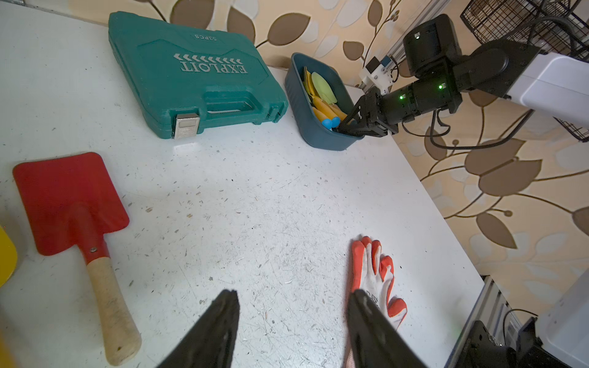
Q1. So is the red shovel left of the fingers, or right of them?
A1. left

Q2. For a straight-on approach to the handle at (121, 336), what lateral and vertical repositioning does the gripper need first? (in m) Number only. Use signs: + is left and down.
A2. [+0.138, +0.088]

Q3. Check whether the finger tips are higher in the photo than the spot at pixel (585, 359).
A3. yes

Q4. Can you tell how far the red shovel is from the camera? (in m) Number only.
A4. 0.212

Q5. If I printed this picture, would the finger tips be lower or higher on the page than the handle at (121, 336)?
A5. higher

